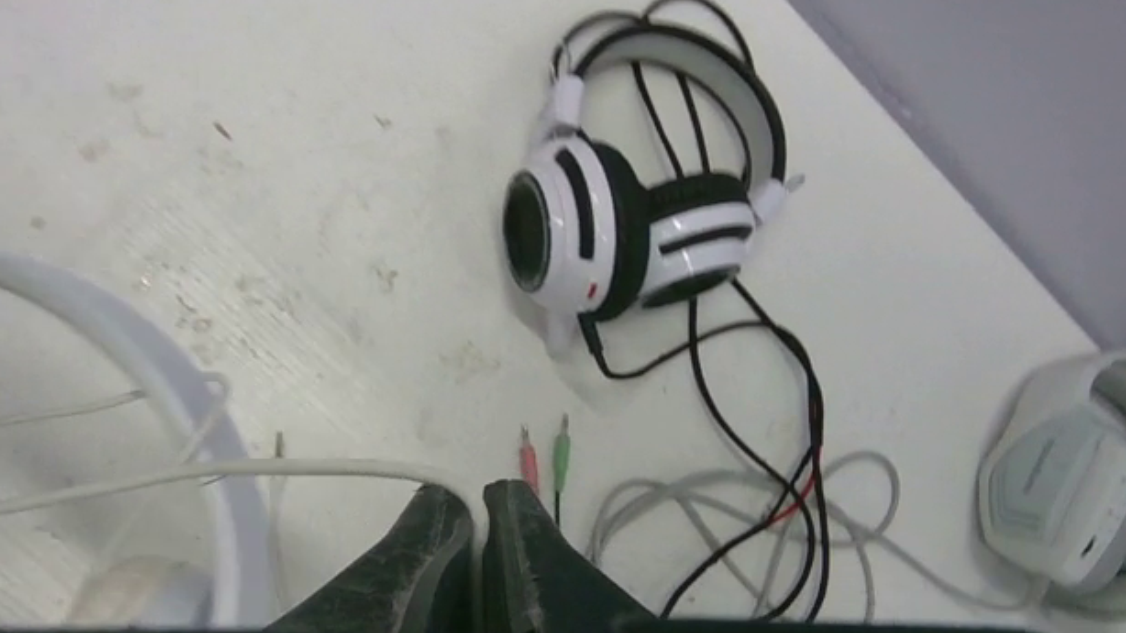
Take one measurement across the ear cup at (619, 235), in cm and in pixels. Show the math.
Actual size ≈ 8.5 cm
Endpoints: (619, 151), (619, 314)
Size in the image = 314 - 151 = 163 px
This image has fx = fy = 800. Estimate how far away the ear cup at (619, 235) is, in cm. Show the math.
Depth = focal length * actual size / size in the image = 800 * 8.5 / 163 = 41.7 cm
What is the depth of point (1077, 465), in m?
0.488
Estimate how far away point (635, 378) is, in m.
0.502
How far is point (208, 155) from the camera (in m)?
0.449
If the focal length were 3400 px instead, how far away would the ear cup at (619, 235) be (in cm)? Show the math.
Depth = focal length * actual size / size in the image = 3400 * 8.5 / 163 = 177.3 cm
